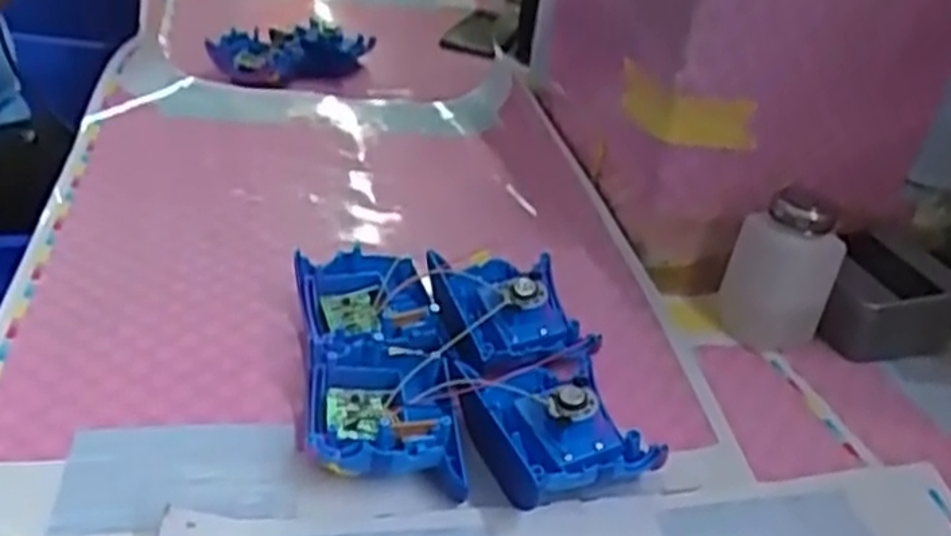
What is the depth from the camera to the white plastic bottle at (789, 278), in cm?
60.6
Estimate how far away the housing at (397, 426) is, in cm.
47.2
